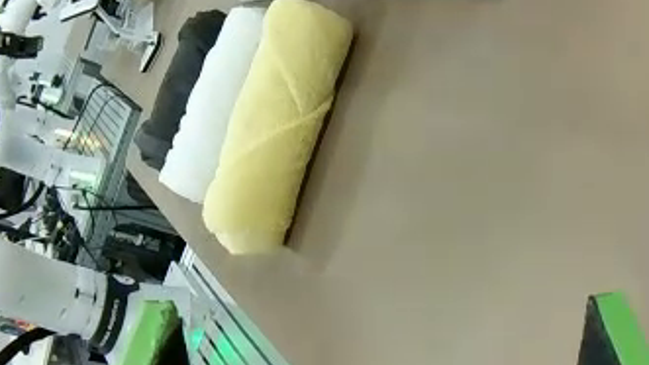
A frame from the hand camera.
Would you say the yellow towel is wider than 16cm? Answer: No.
From the image, estimate how long the yellow towel really is. Answer: 22.3cm.
Camera-to-yellow towel range? Answer: 59.1cm.
